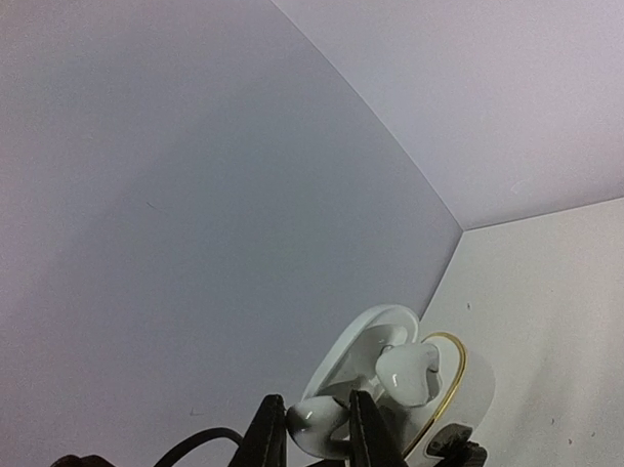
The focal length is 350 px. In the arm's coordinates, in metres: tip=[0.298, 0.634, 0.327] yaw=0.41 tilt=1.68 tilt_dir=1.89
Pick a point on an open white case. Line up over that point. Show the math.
Open white case: pixel (354, 347)
Going straight down, the gripper lands at: (318, 410)
Offset right in the picture ≈ 0.017 m
Offset up in the picture ≈ 0.014 m
Picture right, in the arm's axes = (cos(yaw), sin(yaw)) = (cos(0.41), sin(0.41)) = (0.917, 0.399)
Picture up, in the arm's axes = (-sin(yaw), cos(yaw)) = (-0.399, 0.917)
Move = offset right × picture right + offset up × picture up = 0.017 × (0.917, 0.399) + 0.014 × (-0.399, 0.917) = (0.010, 0.020) m
New position = tip + move = (0.298, 0.634) + (0.010, 0.020) = (0.308, 0.654) m
Distance to move = √(0.010² + 0.020²) = 0.022 m
Lined up to begin with (within 0.02 m)? 0.022 ≥ 0.02, so no
